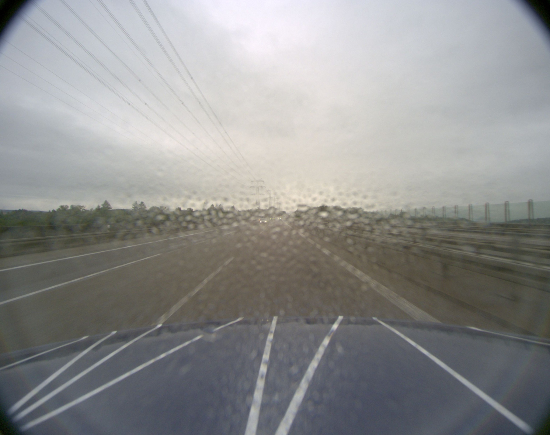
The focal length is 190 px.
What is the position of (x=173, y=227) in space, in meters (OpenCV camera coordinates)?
(-13.81, 1.07, 25.89)

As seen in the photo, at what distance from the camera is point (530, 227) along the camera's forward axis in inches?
762

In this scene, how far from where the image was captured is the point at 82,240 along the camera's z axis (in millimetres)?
15059

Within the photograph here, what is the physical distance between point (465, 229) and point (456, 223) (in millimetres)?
1503

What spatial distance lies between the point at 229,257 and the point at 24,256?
37.7ft

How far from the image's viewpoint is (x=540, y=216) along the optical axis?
1874cm

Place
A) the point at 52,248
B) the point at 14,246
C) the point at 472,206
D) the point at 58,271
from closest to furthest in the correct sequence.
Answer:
1. the point at 58,271
2. the point at 14,246
3. the point at 52,248
4. the point at 472,206

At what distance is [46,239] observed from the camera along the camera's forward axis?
11.7 m

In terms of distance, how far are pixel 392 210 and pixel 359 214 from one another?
18.1m

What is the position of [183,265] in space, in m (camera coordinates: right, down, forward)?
(-3.47, 1.70, 7.24)

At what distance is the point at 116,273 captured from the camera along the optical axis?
6.36m

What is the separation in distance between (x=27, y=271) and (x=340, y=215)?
80.9 metres

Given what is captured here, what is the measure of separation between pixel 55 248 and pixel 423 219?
45.2 meters

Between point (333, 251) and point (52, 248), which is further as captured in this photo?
point (52, 248)

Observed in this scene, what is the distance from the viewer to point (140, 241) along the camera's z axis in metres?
15.9

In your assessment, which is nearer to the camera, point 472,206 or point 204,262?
point 204,262

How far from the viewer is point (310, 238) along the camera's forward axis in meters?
15.1

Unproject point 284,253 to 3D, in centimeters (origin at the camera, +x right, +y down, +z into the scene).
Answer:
(40, 156, 893)

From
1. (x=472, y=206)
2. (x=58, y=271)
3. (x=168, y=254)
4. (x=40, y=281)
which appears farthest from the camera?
(x=472, y=206)

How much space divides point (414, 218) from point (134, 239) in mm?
43091

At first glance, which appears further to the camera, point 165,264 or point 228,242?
point 228,242

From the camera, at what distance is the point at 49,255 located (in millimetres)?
10380

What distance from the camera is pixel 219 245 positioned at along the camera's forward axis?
12538mm
